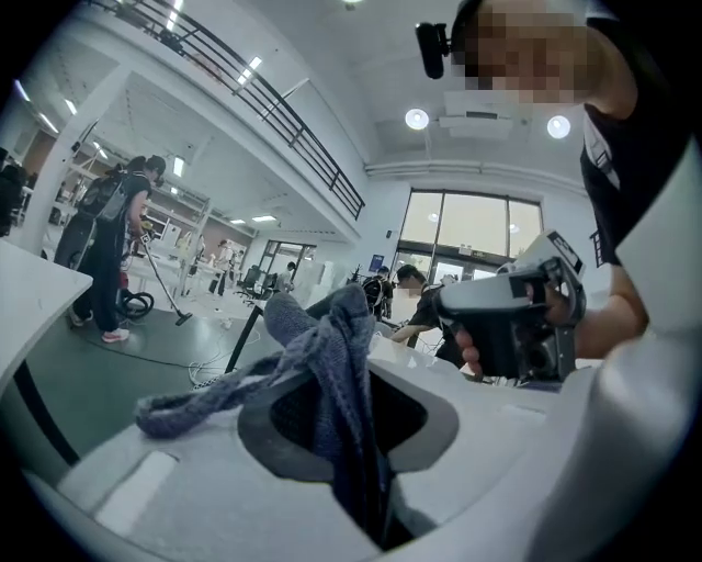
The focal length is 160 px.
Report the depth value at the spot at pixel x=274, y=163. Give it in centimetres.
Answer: 210.3 cm
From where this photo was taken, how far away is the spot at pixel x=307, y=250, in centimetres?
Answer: 566.1 cm
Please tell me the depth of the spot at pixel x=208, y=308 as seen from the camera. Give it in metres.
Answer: 2.691 m
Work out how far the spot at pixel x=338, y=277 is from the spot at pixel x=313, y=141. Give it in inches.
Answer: 124.2 in
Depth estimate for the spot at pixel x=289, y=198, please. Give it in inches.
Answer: 125.4 in
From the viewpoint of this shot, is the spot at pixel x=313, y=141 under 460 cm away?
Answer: Yes
